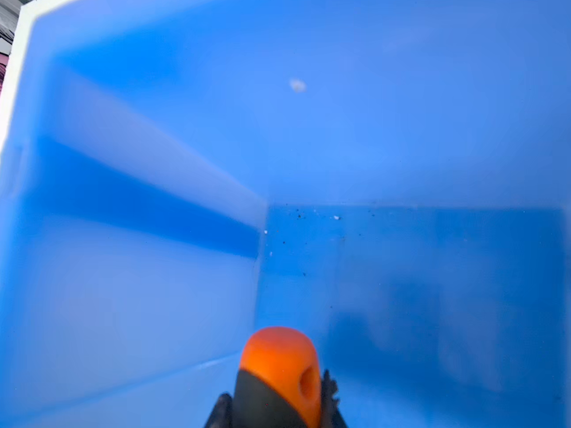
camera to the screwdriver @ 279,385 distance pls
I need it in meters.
0.070 metres

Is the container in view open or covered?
It is open, with its inside visible from above.

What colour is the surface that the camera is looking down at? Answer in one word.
Blue

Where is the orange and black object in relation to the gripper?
It is between the dark gripper fingers at the bottom edge of the photo.

